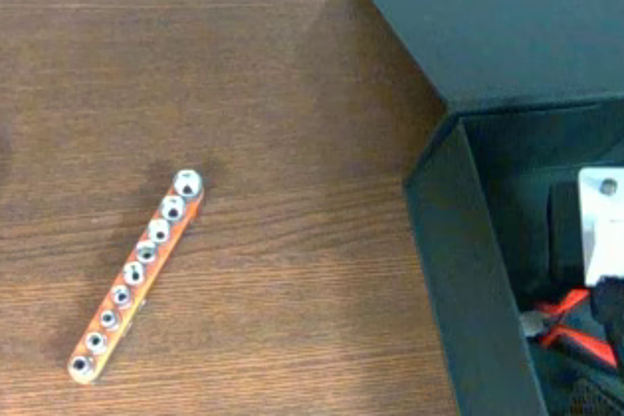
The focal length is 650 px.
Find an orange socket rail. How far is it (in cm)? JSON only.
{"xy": [179, 205], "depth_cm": 33.9}
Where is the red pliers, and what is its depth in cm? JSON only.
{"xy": [539, 321], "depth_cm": 34.4}
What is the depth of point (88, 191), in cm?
35.8
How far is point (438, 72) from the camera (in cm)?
32.9
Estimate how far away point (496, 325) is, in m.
0.29
